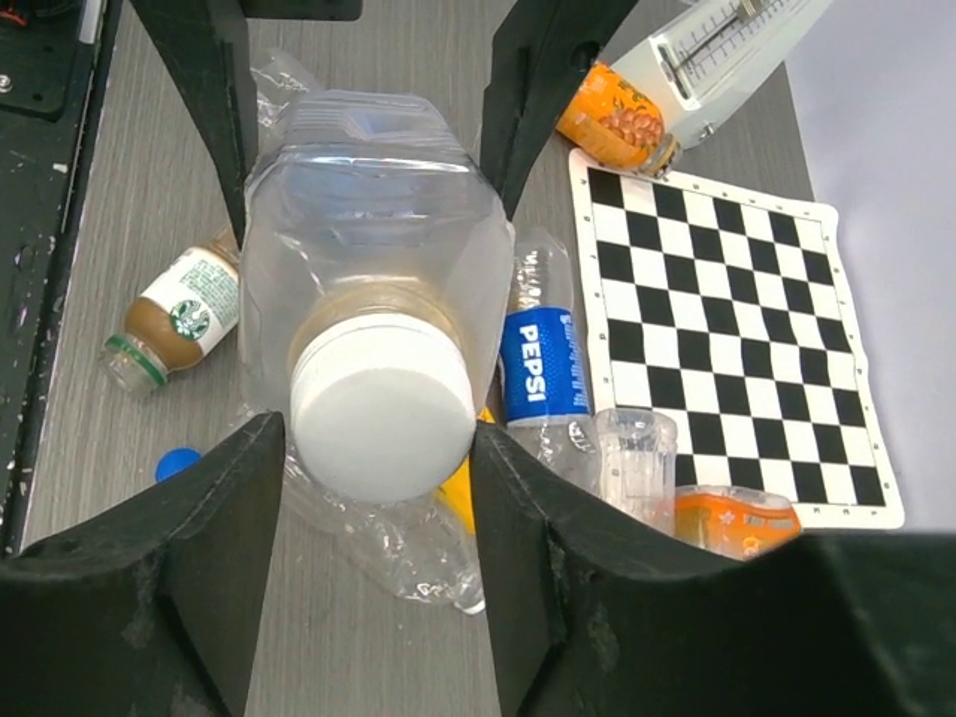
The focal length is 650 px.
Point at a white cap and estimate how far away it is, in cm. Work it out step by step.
Pixel: (380, 381)
Edges: (383, 314), (383, 501)
Size in the image = 501 - 314 = 187 px
Actual size ≈ 4.2 cm
Distance from the camera = focal length * actual size / size in the image = 650 * 4.2 / 187 = 14.6 cm
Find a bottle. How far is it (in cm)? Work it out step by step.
Pixel: (182, 314)
Edges: (152, 284), (213, 346)
Size in the image = sqrt((213 - 152)^2 + (346 - 284)^2) = 87 px
Actual size ≈ 5.0 cm
Distance from the camera = focal length * actual size / size in the image = 650 * 5.0 / 87 = 37.4 cm
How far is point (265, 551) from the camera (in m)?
0.13
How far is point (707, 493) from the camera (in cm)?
44.9
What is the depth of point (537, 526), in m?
0.08
